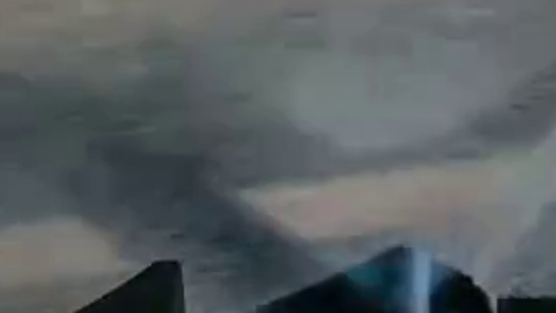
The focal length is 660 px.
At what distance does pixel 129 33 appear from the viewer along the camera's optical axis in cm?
19.2

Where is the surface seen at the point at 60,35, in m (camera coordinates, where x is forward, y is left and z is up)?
(0.188, 0.061, 0.034)

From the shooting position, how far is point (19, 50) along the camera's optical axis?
190 millimetres

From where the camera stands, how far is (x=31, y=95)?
8.16 inches

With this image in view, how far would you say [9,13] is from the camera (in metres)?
0.178

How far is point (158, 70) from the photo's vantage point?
0.207 meters

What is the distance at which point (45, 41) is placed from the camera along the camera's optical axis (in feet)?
0.619

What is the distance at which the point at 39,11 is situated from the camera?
0.179 meters

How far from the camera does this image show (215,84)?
0.217 metres

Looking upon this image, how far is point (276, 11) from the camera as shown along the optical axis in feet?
0.641
